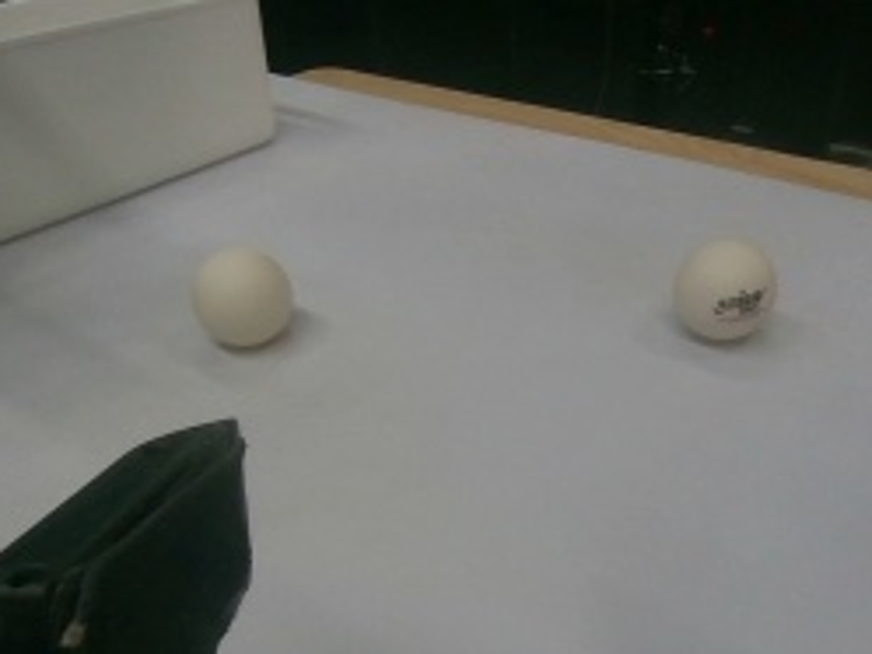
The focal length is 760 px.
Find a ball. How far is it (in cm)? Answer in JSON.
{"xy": [726, 274], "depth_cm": 29.2}
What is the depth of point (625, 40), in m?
1.887
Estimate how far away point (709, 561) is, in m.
0.227
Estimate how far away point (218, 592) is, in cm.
8.0
